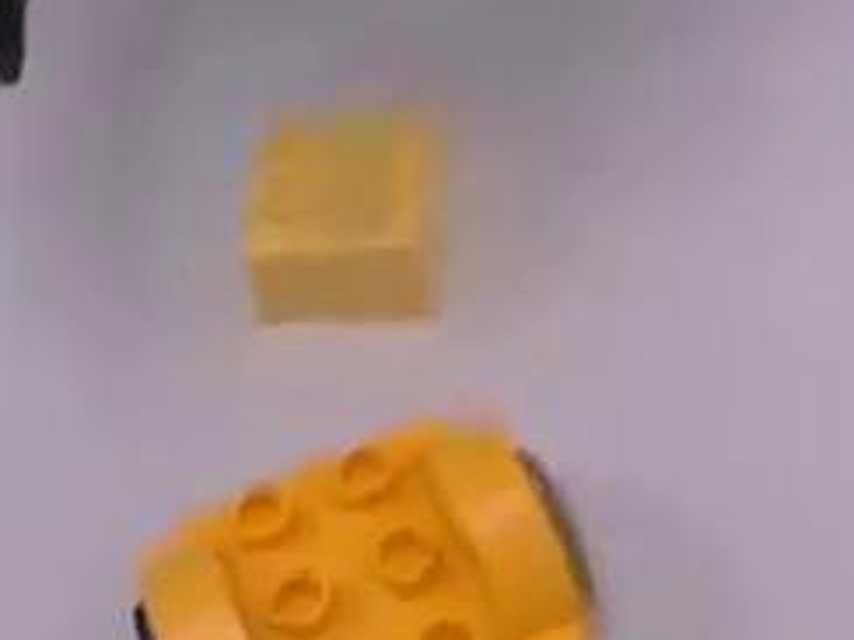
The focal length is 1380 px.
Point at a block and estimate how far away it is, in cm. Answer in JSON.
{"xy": [348, 194], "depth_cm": 24.7}
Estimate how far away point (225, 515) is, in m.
0.200
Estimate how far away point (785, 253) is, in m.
0.248
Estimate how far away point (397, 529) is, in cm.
19.0
